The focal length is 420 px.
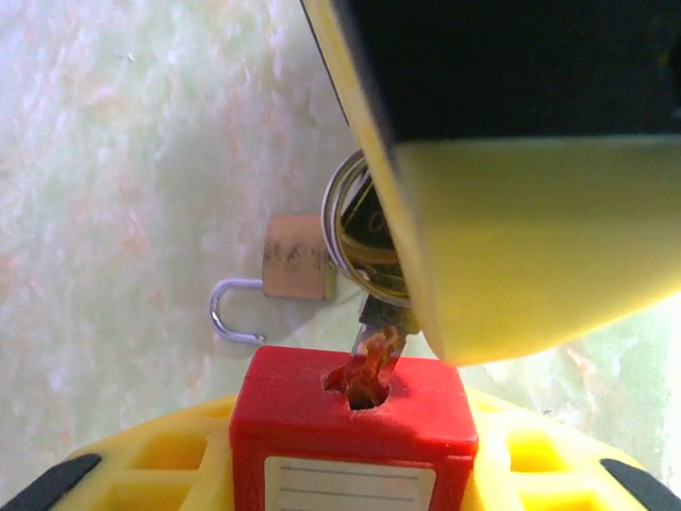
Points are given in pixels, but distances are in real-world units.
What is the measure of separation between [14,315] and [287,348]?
0.368 metres

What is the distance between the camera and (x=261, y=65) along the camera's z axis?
28.6cm

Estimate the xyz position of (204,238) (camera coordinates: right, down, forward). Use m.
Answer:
(-0.090, -0.011, 0.278)

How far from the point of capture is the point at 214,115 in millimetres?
295

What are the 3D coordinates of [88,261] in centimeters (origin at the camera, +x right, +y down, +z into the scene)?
(-19.3, 0.5, 31.7)

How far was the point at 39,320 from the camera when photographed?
1.073 feet

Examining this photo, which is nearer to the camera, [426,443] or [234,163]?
[426,443]

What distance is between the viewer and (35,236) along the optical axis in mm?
348

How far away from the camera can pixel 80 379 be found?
0.983 ft

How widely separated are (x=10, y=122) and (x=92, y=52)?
11.2 centimetres

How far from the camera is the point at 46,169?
14.13 inches

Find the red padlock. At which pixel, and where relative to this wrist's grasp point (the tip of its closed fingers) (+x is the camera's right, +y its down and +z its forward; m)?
(351, 426), offset (0.001, -0.004, -0.032)

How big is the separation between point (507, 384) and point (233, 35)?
0.290 meters

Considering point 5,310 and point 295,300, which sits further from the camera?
point 5,310

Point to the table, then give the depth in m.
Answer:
[128, 159], 0.321 m

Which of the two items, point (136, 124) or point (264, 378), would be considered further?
point (136, 124)

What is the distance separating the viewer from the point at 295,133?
10.44 inches

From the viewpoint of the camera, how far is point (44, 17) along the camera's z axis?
0.403 meters

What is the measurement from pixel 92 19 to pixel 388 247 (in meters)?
0.443
